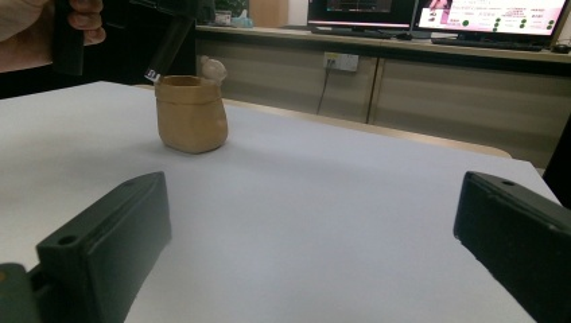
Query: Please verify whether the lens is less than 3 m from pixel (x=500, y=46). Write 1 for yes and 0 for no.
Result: 1
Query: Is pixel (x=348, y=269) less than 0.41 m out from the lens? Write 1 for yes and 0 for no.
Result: 1
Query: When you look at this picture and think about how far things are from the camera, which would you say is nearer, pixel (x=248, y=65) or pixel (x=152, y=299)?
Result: Pixel (x=152, y=299).
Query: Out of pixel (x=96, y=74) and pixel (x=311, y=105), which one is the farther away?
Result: Pixel (x=311, y=105).
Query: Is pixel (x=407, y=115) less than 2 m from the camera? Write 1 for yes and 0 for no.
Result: 1
